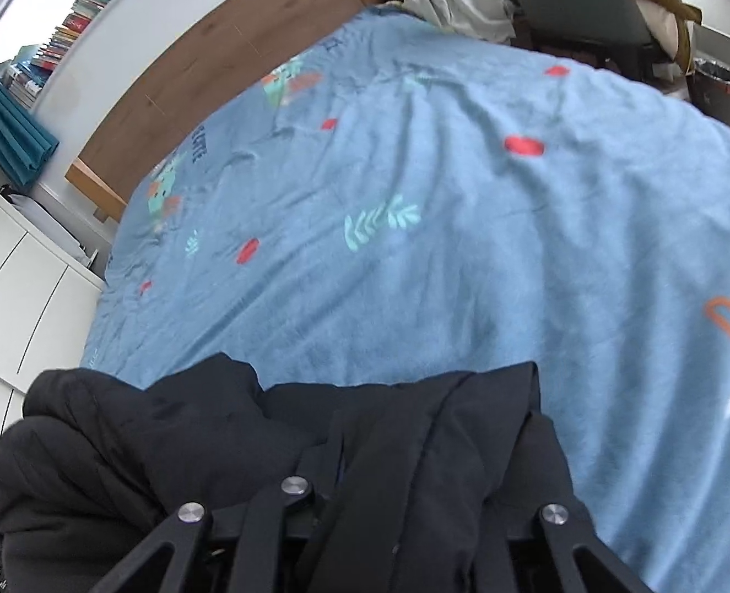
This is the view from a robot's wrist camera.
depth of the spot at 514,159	28 cm
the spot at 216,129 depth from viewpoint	97 cm
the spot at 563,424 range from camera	15 cm
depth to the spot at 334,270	32 cm
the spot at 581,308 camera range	18 cm
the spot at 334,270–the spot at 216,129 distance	97 cm
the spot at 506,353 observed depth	19 cm
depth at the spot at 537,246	22 cm
